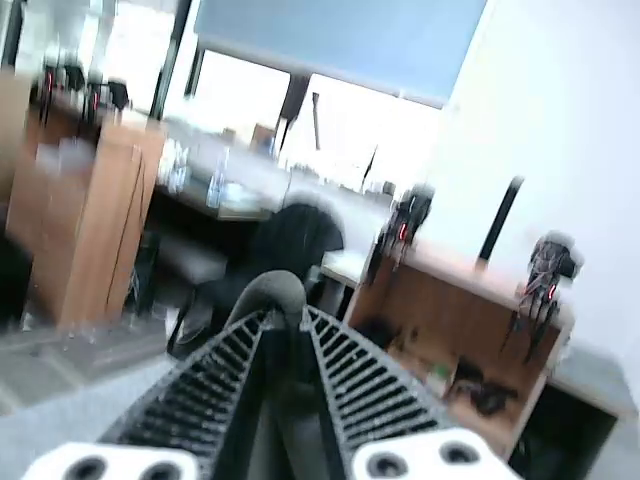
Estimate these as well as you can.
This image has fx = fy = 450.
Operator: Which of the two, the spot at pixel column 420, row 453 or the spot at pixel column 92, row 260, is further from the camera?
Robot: the spot at pixel column 92, row 260
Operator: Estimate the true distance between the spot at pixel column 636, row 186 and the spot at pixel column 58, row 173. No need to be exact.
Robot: 2.1 m
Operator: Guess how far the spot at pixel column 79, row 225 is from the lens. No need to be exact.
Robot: 1.7 m
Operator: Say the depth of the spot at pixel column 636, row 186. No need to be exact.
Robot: 1.5 m
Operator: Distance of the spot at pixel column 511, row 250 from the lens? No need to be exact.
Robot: 1.7 m
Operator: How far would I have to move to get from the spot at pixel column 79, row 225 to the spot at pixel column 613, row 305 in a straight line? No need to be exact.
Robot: 1.9 m
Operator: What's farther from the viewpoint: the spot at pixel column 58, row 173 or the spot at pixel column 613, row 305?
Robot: the spot at pixel column 58, row 173
